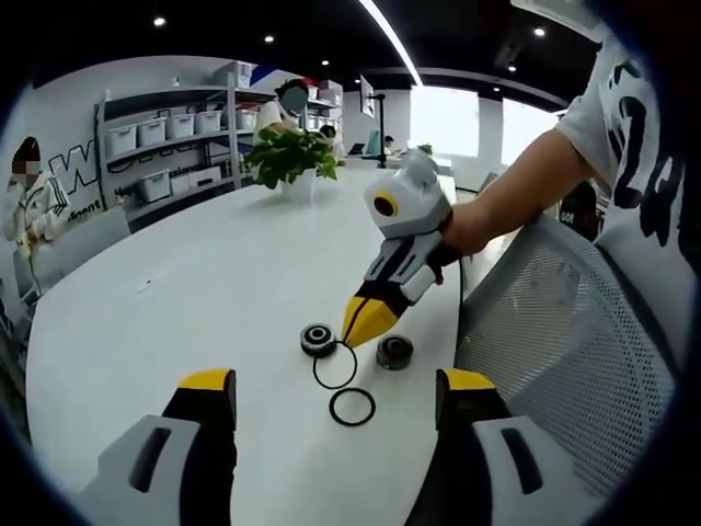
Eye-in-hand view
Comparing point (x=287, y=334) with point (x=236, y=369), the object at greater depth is point (x=287, y=334).
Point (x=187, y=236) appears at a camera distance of 62.3 cm.
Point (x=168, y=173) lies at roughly 165.3 cm from the camera.
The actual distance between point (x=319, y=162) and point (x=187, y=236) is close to 55.0 cm.
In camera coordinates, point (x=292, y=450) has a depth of 15.8 cm.
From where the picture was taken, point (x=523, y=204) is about 22.1 cm away.
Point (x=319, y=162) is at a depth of 83.1 cm.
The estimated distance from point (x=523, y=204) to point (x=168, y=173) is 257.5 cm.
